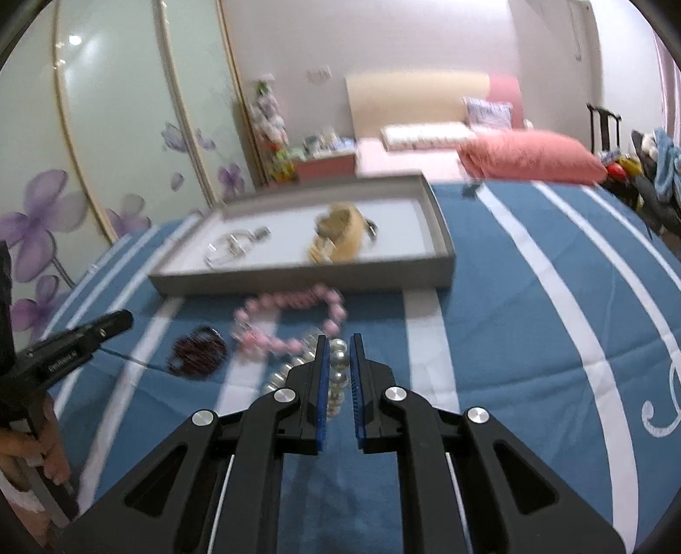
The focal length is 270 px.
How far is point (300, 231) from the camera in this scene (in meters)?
0.334

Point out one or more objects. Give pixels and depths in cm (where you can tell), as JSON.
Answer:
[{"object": "tray", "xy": [296, 279], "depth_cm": 22.3}, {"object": "pearl bracelet", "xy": [338, 371]}]

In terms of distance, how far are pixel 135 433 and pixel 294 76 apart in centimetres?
237.4

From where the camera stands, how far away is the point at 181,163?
1.246m

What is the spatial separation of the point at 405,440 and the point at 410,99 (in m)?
2.258

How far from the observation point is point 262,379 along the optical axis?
175mm

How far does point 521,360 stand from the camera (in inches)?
5.72

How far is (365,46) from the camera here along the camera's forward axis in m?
1.516

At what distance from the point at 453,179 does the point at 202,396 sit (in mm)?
1323

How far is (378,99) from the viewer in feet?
5.748

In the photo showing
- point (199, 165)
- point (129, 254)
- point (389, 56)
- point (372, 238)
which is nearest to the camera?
point (372, 238)

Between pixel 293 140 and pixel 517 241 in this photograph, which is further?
pixel 293 140

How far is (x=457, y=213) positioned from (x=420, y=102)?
197.1cm

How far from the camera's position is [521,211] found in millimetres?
291

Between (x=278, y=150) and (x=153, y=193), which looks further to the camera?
(x=278, y=150)

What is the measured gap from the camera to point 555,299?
0.175 meters

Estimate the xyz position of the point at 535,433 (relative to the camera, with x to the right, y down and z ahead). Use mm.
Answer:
(115, 92, 105)

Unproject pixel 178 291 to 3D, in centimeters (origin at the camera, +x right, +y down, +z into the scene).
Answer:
(-18.7, 1.7, 26.7)
